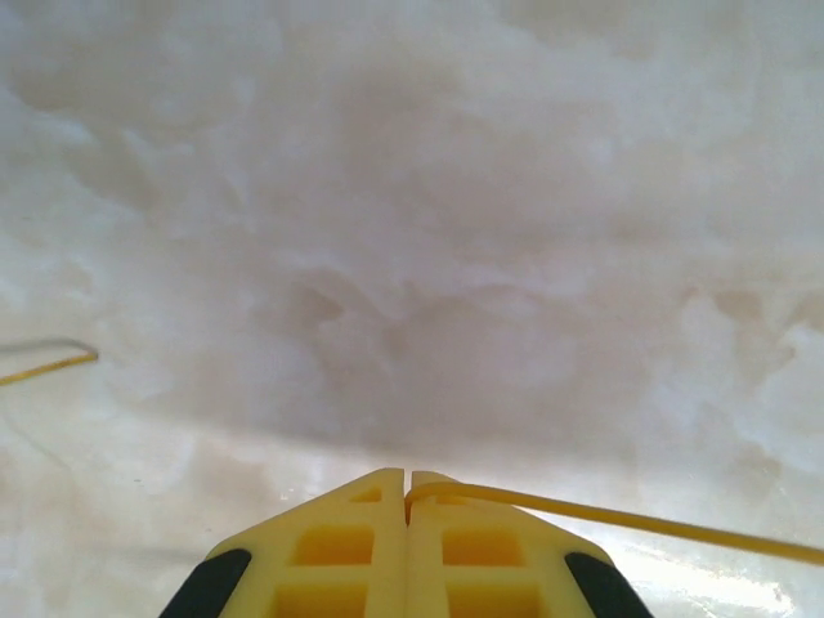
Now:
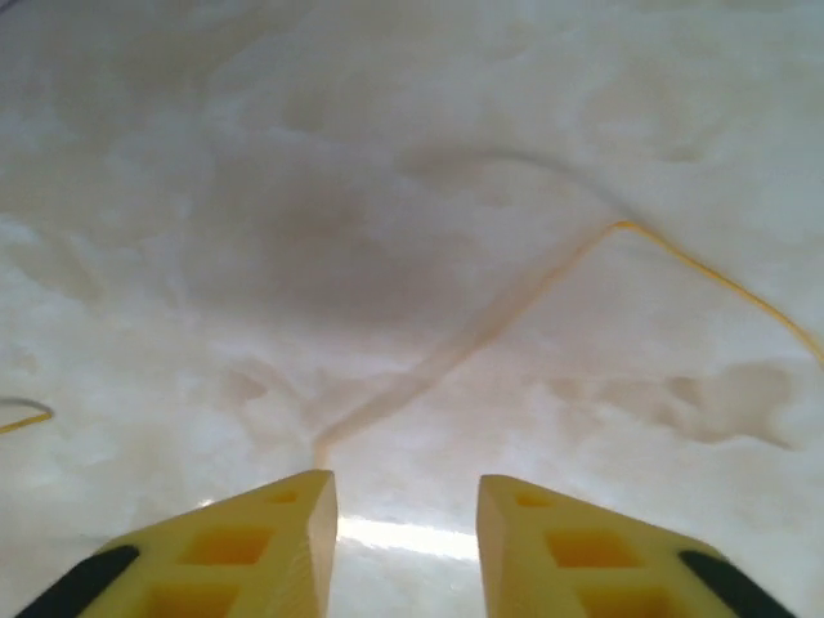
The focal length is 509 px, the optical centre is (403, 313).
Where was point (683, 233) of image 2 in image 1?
out of view
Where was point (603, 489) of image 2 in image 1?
[796, 448]
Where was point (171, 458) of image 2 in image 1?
[233, 394]
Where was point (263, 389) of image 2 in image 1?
[338, 309]
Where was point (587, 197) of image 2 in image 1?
[772, 36]
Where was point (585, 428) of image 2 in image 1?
[768, 360]
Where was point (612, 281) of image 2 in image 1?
[809, 152]
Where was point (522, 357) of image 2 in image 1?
[675, 262]
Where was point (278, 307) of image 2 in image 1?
[357, 205]
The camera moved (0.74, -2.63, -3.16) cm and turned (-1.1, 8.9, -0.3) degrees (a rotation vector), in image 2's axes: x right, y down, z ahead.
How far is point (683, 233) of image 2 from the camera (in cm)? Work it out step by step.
In image 1: out of view, so can't triangulate
Estimated depth ≈ 14.8 cm
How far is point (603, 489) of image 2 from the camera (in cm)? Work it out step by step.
In image 1: (796, 448)
Lens distortion: small
With the camera's turn undone = (796, 448) rotated by (1.1, -8.9, 0.3) degrees = (680, 427)
Parallax in x = 680 − 603 = 77 px
Pixels from centre = 680 − 403 = 277 px
Depth = (focal length × move right − pixels from centre × move ahead) ÷ parallax = (509 × 0.74 − 277 × (-3.16)) ÷ 77 = (376.66 − (-875.32)) ÷ 77 = 1251.98 ÷ 77 = 16.3 cm
